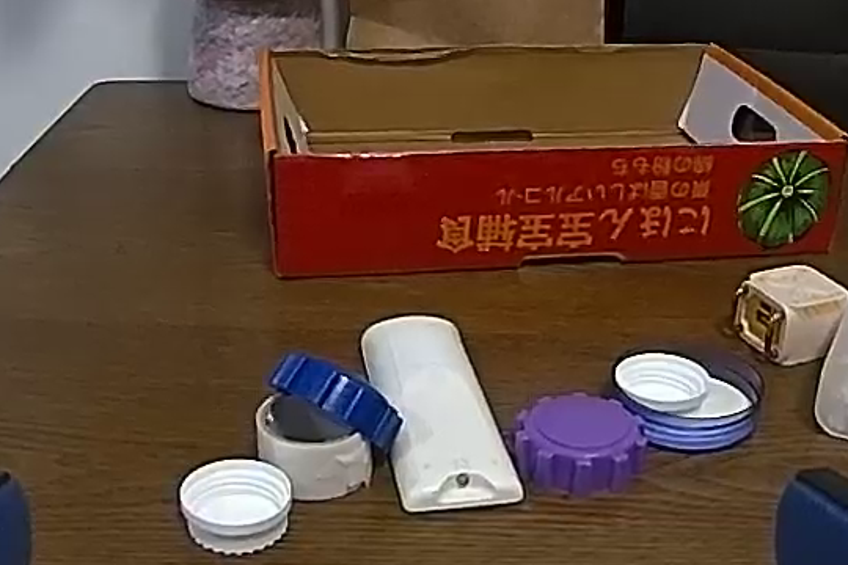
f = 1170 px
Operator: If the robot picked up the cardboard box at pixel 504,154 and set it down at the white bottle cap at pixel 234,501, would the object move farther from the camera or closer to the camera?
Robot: closer
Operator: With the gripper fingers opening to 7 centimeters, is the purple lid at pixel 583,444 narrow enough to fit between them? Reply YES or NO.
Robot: YES
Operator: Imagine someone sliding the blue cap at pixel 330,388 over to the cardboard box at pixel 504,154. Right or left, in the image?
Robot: right
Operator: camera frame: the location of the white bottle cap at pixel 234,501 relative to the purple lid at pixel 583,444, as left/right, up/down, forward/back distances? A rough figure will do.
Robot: 13 centimeters to the left; 1 centimeter down; 4 centimeters back
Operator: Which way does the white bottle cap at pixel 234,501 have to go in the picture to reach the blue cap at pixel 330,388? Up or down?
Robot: up
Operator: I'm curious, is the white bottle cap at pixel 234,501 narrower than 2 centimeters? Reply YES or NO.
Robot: NO
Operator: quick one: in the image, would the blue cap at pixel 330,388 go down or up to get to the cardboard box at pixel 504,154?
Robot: up
